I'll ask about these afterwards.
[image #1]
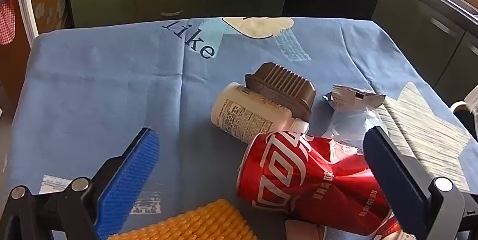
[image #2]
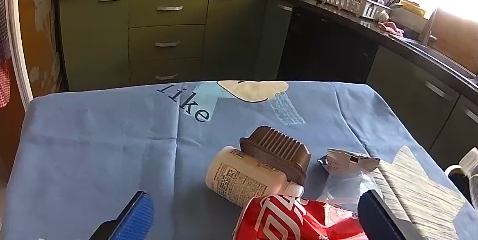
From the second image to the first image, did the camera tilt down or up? Down.
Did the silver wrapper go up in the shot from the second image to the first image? Yes.
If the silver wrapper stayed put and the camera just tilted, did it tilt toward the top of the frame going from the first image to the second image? Yes.
